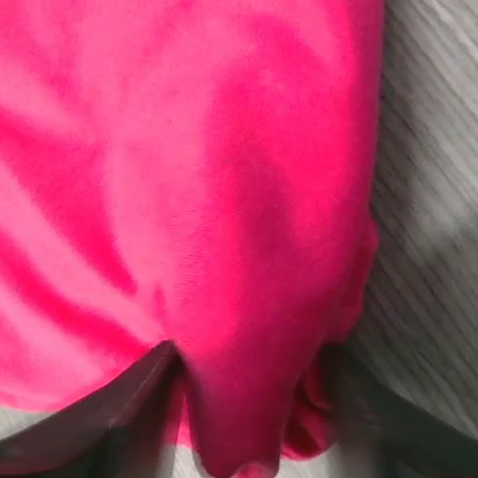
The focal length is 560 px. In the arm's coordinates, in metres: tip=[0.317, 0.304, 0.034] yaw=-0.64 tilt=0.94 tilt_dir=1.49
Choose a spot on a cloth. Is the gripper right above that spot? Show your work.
Cloth: at (151, 128)
Spot straight below the gripper: (249, 355)
Error right in the picture ≈ -0.021 m
Error up in the picture ≈ 0.059 m
Picture right, in the arm's axes = (cos(yaw), sin(yaw)) = (cos(-0.64), sin(-0.64)) = (0.802, -0.597)
Picture up, in the arm's axes = (-sin(yaw), cos(yaw)) = (0.597, 0.802)
Move = error right × picture right + error up × picture up = -0.021 × (0.802, -0.597) + 0.059 × (0.597, 0.802) = (0.018, 0.060) m
Target = tip + move = (0.317, 0.304) + (0.018, 0.060) = (0.335, 0.364) m
Distance to move = √(0.018² + 0.060²) = 0.063 m
Lined up (within 0.02 m)? 0.063 ≥ 0.02, so no
